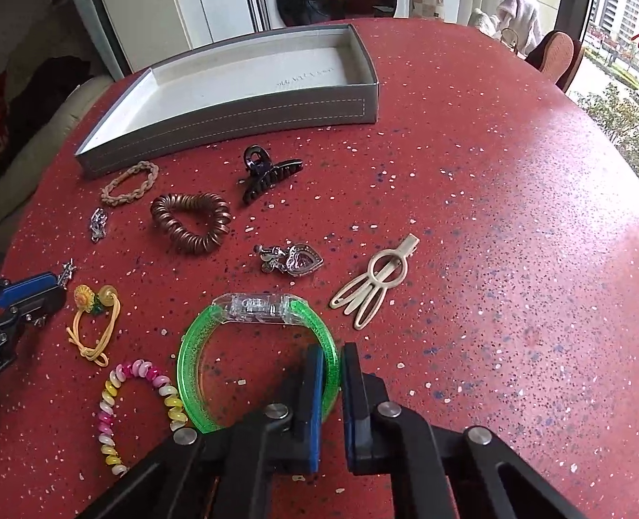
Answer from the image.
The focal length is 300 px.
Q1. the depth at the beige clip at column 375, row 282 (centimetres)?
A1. Approx. 14.2 cm.

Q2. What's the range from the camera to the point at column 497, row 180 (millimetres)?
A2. Approx. 177 mm.

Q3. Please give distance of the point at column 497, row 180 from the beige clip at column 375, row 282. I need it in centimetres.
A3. Approx. 12.5 cm.

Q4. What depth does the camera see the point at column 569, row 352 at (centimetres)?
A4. Approx. 11.3 cm.

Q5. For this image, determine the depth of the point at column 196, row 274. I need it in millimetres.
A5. Approx. 162 mm.

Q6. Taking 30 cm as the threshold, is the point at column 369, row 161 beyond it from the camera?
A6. No.

